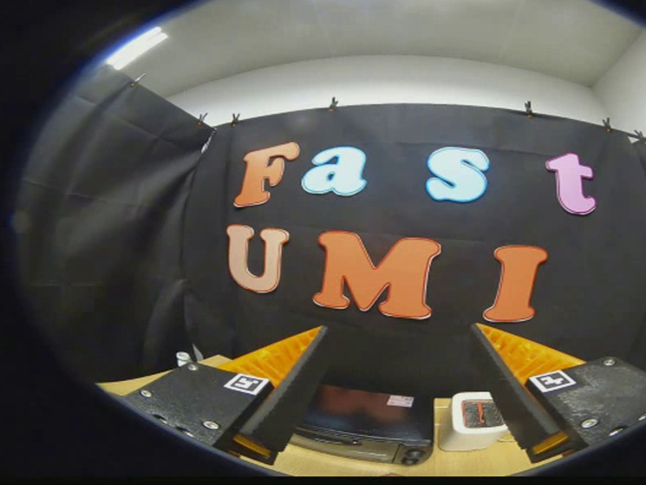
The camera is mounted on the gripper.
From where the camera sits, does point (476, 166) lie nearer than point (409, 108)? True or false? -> true
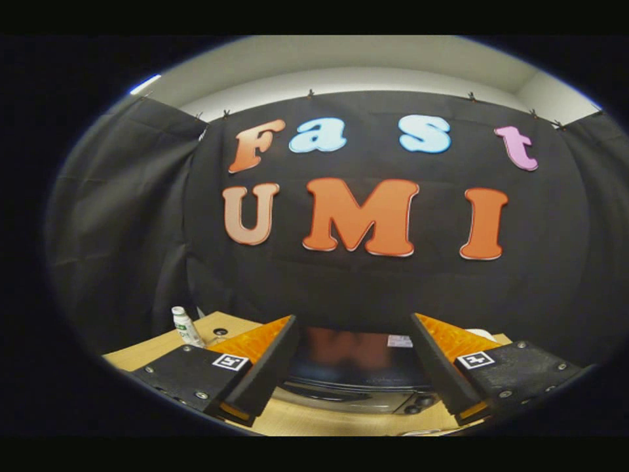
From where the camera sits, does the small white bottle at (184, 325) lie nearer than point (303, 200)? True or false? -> true
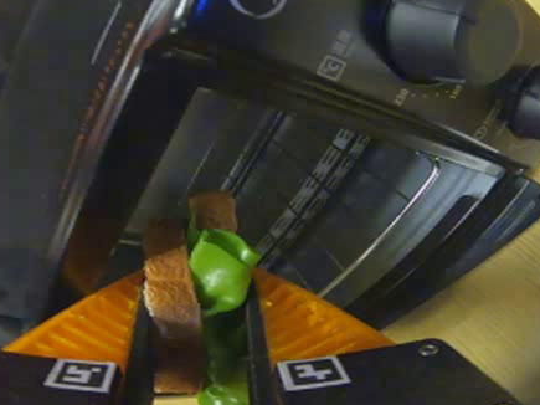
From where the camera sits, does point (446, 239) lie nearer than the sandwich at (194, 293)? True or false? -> false
